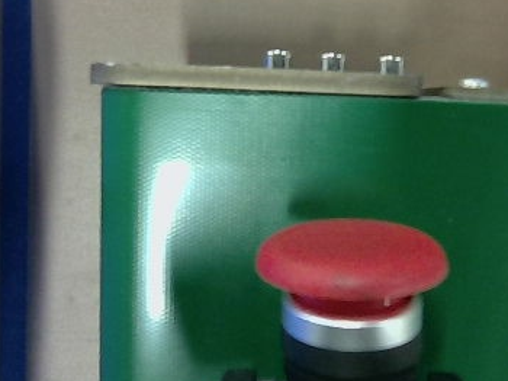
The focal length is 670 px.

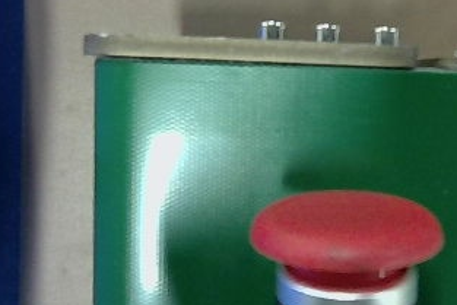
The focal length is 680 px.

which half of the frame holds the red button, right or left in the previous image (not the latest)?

right

